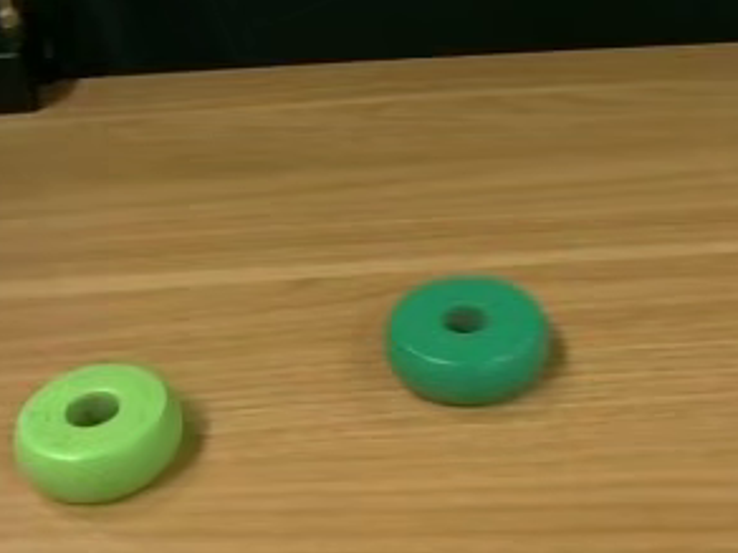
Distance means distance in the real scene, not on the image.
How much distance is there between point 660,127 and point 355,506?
29.8cm

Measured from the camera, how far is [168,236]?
452 millimetres

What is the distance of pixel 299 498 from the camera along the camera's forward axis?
0.31 meters

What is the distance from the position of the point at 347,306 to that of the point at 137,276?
0.316 feet

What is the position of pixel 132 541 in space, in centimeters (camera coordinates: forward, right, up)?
(29.9, -7.2, -8.2)

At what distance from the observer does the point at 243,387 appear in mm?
358

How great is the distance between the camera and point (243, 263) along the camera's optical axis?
0.43 meters

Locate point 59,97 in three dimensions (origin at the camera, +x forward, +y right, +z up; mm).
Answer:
(594, -181, 105)

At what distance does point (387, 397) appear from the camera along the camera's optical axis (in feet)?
1.14

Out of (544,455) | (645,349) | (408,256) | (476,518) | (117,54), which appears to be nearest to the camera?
(476,518)

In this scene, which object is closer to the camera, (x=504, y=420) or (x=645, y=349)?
(x=504, y=420)

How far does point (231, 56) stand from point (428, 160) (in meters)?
0.29

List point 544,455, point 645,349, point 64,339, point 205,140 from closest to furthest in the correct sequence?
point 544,455
point 645,349
point 64,339
point 205,140

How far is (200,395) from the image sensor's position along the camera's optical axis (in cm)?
35.7

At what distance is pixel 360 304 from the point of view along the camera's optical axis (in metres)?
0.40

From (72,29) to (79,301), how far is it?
38.3cm

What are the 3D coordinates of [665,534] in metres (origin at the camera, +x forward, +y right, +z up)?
(0.285, 0.089, -0.077)

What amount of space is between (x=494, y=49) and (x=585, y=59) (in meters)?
0.14

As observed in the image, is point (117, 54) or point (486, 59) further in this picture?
point (117, 54)

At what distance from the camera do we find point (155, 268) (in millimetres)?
429

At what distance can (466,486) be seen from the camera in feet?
1.01

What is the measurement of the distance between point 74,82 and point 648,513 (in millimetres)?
456
